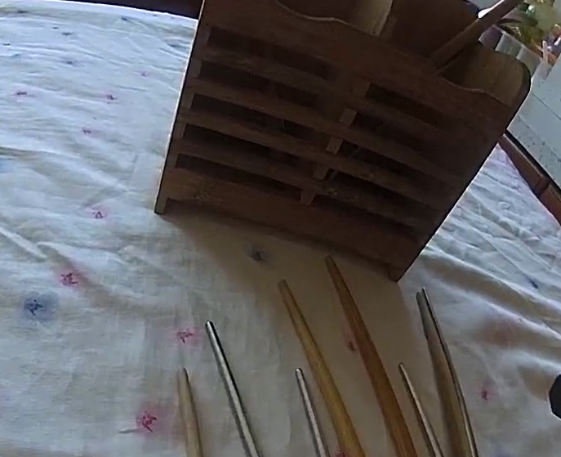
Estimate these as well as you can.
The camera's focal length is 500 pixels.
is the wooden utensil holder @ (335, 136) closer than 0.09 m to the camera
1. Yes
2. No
2
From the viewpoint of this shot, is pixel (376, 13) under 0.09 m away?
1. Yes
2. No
2
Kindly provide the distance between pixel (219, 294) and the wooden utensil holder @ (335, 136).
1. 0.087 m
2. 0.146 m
1
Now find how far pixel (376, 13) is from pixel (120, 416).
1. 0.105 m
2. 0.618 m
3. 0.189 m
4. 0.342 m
3
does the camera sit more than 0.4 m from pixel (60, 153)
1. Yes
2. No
2
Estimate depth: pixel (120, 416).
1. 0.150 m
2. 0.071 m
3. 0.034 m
1
